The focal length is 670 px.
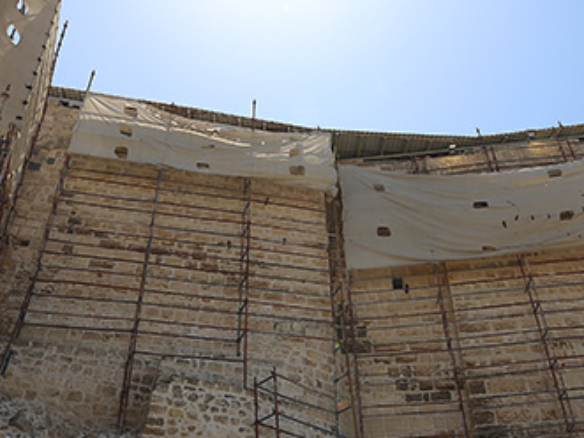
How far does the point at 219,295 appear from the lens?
9.96m

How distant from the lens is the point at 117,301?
9.52 meters

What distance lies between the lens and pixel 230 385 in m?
8.32

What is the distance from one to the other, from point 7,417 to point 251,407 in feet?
8.94

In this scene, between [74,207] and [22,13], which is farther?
[74,207]

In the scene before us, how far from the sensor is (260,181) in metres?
11.5

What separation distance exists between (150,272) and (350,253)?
3.25 metres

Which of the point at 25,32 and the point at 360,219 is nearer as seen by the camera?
the point at 25,32

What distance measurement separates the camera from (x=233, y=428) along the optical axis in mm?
7883

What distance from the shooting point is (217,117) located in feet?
40.9

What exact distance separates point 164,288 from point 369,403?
3.46 metres

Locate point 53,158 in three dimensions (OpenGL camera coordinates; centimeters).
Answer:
(-381, 98, -1089)

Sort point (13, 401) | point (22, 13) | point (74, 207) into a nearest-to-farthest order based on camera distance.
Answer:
point (13, 401) < point (22, 13) < point (74, 207)

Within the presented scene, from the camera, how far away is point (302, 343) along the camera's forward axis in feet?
31.9

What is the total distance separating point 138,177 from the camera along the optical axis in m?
11.0

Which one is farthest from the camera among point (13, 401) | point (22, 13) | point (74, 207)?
point (74, 207)

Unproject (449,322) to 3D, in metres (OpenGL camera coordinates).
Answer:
(2.53, -1.66, -10.55)

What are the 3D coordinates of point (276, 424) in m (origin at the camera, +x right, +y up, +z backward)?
(-0.18, -2.52, -8.16)

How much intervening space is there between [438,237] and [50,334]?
20.2 ft

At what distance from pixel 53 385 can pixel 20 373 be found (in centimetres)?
41

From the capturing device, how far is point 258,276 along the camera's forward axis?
10.4 m

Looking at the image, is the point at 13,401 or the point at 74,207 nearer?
the point at 13,401

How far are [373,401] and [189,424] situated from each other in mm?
3228
